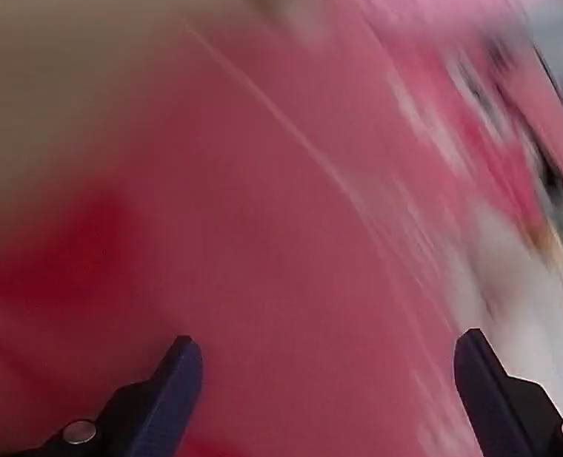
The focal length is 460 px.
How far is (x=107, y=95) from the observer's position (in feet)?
0.40

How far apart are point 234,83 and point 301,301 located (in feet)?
0.27

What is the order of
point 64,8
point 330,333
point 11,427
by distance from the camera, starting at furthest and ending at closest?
point 330,333 > point 64,8 > point 11,427

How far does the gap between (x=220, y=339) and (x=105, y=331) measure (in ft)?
0.11

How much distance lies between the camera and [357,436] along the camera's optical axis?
0.14m

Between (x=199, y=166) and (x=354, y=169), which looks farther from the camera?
(x=354, y=169)

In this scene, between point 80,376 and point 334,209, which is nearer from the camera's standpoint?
point 80,376

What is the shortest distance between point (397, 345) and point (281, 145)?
9.3 cm

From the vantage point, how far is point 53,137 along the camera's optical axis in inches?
4.18

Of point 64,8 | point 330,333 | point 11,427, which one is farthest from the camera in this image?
point 330,333

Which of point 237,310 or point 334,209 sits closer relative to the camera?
point 237,310

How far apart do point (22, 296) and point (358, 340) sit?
4.62 inches

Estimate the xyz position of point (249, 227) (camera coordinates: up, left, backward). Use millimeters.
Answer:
(0, 10, -147)

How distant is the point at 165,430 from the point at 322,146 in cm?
13.5

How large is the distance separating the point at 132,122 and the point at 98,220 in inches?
1.33

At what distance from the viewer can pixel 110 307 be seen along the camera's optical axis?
104mm

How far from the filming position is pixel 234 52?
170 millimetres

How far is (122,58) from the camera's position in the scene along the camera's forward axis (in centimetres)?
13.0

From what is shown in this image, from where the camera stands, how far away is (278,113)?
17.8 cm

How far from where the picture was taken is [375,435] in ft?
0.49

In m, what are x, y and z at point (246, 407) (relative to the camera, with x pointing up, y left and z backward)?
(-0.050, 0.011, -0.122)

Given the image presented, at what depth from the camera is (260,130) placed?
0.547 feet

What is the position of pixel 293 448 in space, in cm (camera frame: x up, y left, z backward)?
(-6.6, -0.2, -12.6)
